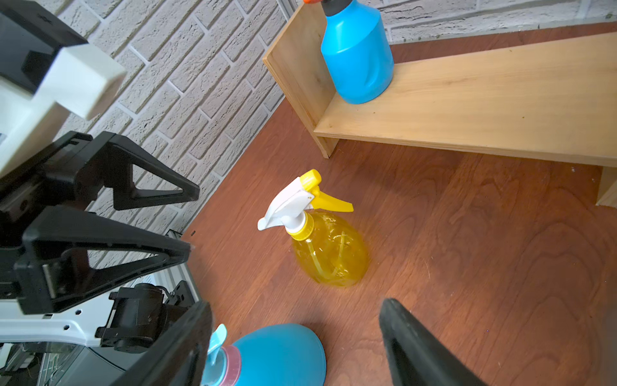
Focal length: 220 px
> To line up with the gripper, should the translucent yellow trigger bottle located at (329, 251) travel right or left across the picture?
A: right
B: left
B
> Name the horizontal direction in the image that the light-wood shelf rack located at (468, 100) should be moved to align with the gripper.
A: right
B: left
B
> Picture the gripper moving 6 cm forward the way it points: would its fingertips end up past the translucent yellow trigger bottle located at (329, 251)?
A: Yes
B: No
B
